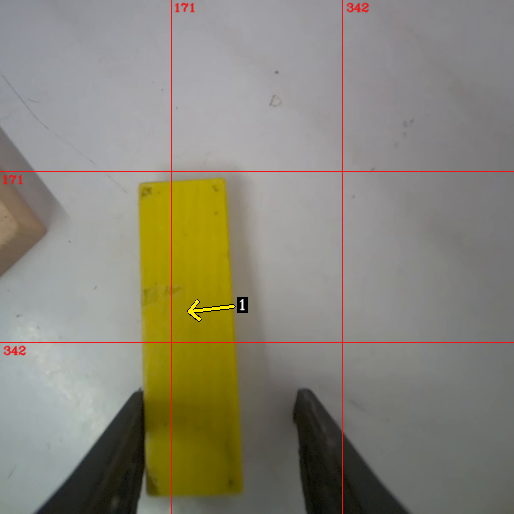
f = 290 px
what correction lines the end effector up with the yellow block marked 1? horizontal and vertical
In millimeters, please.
10 left / 32 up

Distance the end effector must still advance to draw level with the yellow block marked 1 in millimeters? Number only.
7

